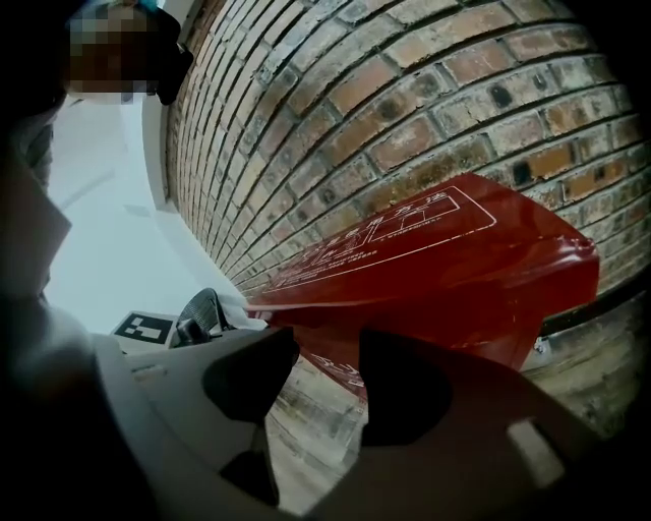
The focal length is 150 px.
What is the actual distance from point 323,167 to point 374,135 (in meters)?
0.112

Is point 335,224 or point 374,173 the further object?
point 335,224

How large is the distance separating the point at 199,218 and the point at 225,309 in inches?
28.51

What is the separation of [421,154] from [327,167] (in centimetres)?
17.0

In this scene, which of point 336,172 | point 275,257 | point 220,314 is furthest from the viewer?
point 220,314

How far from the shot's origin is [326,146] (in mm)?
250

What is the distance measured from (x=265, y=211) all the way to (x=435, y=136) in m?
0.434

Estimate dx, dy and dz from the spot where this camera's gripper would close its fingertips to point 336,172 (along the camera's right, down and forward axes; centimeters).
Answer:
(2.6, -21.2, 16.6)

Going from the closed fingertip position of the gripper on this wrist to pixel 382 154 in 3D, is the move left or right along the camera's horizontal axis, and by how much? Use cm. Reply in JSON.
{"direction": "right", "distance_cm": 10.0}

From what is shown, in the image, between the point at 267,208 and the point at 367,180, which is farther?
the point at 267,208

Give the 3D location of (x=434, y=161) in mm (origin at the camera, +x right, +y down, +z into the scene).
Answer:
(166, -144, 185)

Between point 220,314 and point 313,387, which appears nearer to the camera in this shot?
point 313,387

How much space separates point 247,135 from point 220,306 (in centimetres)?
89.1

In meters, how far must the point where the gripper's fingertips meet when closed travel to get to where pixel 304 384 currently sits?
0.798

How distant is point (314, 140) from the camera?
0.252 meters

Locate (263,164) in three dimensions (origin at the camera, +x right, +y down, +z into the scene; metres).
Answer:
(-0.156, -0.226, 0.334)

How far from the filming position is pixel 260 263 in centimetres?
63.5

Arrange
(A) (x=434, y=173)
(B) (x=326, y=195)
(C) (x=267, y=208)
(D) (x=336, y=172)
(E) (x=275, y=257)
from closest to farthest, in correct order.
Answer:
1. (A) (x=434, y=173)
2. (D) (x=336, y=172)
3. (B) (x=326, y=195)
4. (C) (x=267, y=208)
5. (E) (x=275, y=257)

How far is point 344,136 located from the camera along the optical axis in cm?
22.6

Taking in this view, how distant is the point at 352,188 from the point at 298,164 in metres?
0.129

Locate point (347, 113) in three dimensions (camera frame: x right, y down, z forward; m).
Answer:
(0.035, -0.235, 0.200)

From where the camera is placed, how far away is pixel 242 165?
367mm

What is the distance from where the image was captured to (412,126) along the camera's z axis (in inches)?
6.74

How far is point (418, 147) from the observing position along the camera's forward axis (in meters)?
0.185

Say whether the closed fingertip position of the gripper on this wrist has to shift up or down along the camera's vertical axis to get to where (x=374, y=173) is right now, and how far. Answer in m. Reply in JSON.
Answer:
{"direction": "up", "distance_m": 0.195}

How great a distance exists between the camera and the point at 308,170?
0.296 meters

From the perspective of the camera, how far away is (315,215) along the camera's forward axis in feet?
1.165
